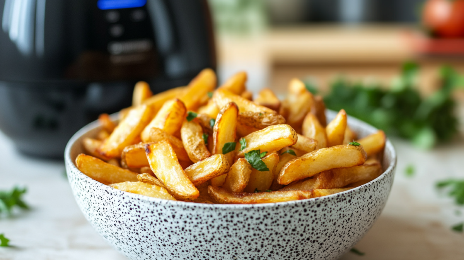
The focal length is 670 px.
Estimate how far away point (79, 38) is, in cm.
48.3
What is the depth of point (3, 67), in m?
0.49
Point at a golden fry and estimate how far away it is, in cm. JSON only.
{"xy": [321, 162], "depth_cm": 35.0}
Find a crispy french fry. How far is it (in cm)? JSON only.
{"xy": [256, 196], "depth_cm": 33.4}
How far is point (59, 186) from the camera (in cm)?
48.8
